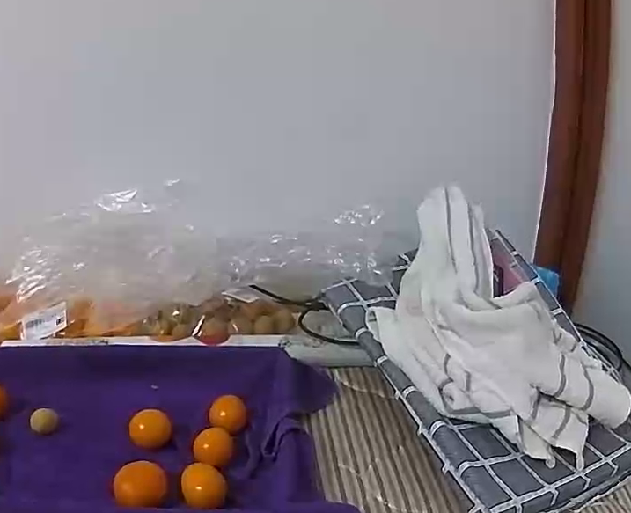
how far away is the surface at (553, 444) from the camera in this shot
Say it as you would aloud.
three hundred eighty-four millimetres

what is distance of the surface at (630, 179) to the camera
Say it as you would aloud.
five hundred sixty-eight millimetres

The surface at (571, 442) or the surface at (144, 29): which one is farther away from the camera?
the surface at (144, 29)

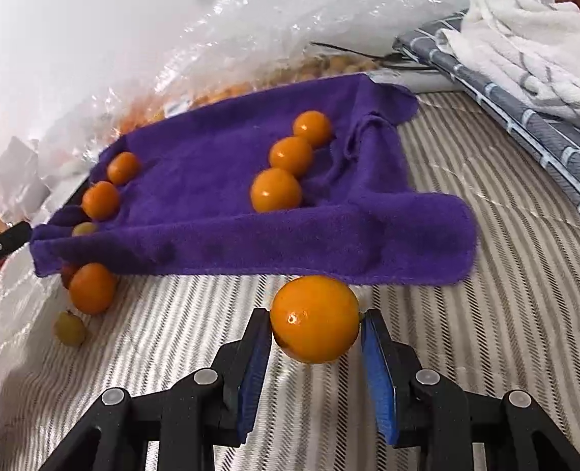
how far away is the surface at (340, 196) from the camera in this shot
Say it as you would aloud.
one hundred ninety-seven millimetres

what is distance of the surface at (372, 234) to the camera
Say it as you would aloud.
one hundred forty-two millimetres

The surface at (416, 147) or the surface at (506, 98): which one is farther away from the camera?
the surface at (416, 147)

